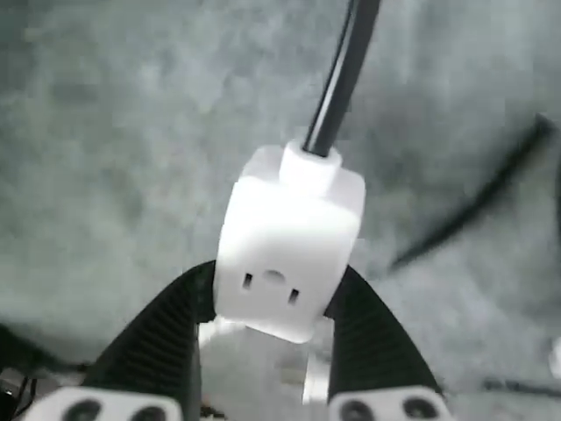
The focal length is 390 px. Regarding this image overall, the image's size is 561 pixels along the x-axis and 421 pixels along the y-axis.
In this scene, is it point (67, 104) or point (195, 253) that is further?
point (195, 253)

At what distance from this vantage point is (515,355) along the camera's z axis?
0.173 meters

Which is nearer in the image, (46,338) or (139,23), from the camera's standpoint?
(139,23)

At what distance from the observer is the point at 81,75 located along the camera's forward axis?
0.387ft

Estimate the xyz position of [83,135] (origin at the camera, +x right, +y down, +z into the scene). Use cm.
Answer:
(-6.7, -2.5, 13.0)

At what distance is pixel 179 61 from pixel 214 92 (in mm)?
13

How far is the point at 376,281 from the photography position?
6.10 inches

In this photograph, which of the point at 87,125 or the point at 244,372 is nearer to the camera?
the point at 87,125

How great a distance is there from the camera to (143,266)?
163mm

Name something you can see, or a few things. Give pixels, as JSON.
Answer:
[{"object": "white socket", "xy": [289, 228]}]

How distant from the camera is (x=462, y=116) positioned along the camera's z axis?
114mm

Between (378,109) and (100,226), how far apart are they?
4.38 inches

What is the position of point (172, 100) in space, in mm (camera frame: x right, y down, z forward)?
(-35, -33, 120)

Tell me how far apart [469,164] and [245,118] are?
0.230ft

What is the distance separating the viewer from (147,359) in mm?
84

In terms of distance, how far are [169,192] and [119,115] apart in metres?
0.030

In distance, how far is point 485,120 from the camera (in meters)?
0.114

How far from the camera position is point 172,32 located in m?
0.109
